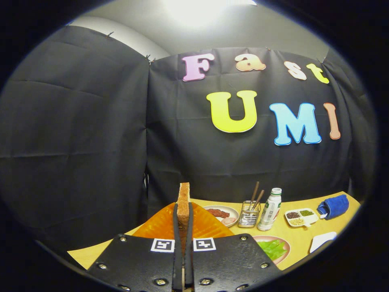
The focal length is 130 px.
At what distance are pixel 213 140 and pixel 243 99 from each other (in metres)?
0.356

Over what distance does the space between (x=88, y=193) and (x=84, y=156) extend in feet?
0.707

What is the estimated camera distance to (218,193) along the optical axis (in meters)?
0.733

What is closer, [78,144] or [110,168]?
[78,144]

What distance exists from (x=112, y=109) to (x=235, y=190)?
901 millimetres

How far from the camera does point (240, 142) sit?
28.49 inches

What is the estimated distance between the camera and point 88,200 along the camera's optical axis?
16.37 inches

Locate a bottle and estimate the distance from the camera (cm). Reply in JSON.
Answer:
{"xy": [270, 209], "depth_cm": 32.9}

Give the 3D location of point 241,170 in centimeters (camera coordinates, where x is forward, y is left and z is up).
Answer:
(70.8, -26.9, -16.3)

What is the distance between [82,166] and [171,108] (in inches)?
27.01

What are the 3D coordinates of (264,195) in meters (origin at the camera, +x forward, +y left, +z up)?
(0.655, -0.433, -0.344)

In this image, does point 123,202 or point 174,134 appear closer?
point 123,202

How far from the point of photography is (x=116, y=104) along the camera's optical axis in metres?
0.636

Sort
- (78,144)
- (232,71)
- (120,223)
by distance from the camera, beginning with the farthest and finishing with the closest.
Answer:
(232,71), (120,223), (78,144)

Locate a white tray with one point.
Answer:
(322, 240)

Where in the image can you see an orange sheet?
(160, 227)

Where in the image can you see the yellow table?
[298,239]

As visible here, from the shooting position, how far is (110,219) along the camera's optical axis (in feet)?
1.633

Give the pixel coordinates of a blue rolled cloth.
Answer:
(333, 206)

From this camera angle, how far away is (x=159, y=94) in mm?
879

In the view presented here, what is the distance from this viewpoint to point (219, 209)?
0.542m

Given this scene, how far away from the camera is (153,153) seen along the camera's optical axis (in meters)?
0.872
